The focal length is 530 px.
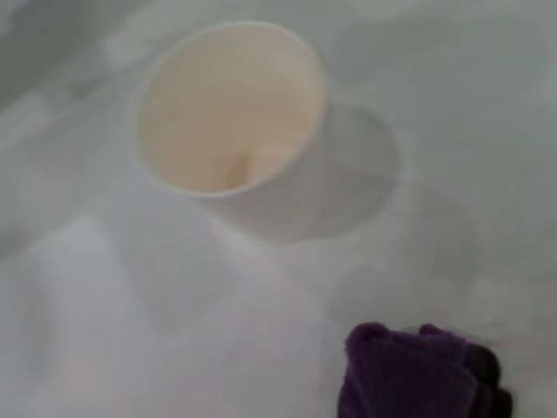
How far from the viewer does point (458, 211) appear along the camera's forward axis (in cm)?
27.3

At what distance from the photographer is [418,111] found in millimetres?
301

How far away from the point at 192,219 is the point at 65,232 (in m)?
0.09

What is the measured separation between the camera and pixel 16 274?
0.33 m

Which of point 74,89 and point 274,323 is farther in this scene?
point 74,89

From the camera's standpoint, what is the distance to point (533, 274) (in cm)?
25.2

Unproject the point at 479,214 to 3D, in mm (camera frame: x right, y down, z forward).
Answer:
(99, 2, 270)

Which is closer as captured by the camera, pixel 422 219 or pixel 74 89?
pixel 422 219

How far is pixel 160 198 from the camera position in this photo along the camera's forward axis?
0.33 meters

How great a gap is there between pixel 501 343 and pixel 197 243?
0.553 feet

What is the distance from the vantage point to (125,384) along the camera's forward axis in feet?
0.94

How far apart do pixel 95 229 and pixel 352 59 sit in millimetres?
192

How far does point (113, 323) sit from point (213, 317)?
61 mm

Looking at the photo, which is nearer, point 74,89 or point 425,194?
point 425,194

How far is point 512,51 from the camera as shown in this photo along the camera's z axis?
30.2 cm

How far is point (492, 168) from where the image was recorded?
0.28 m

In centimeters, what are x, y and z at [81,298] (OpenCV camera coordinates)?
(-12.0, 5.2, 31.5)

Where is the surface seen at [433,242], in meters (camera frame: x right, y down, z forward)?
(0.076, 0.016, 0.270)

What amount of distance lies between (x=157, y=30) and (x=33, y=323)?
0.715 ft

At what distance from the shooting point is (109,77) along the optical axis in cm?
38.1

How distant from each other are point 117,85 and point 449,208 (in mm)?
243
